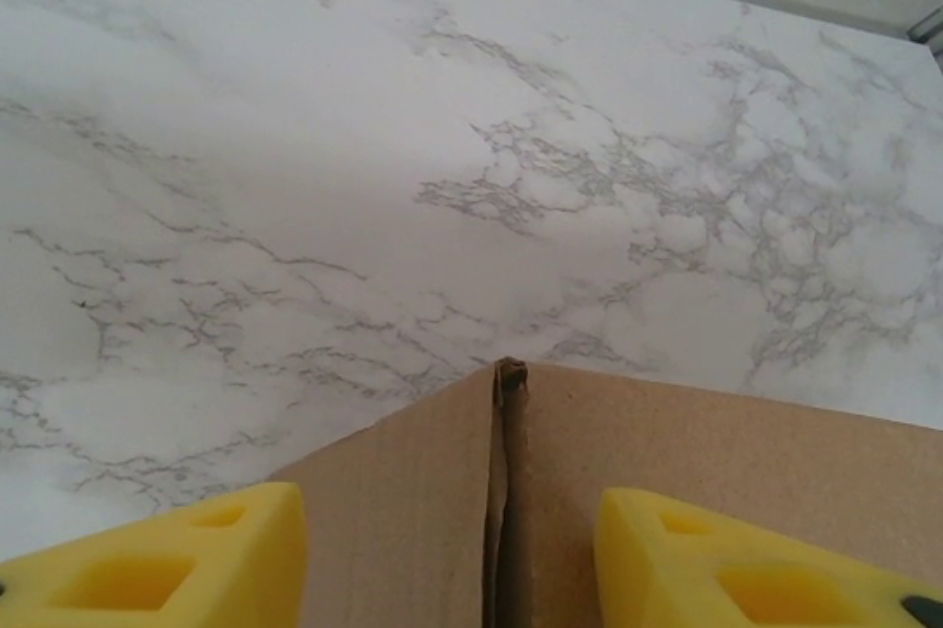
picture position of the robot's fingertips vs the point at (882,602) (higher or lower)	Higher.
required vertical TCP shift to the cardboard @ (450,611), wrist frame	1.6 cm down.
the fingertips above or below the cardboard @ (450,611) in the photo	Above.
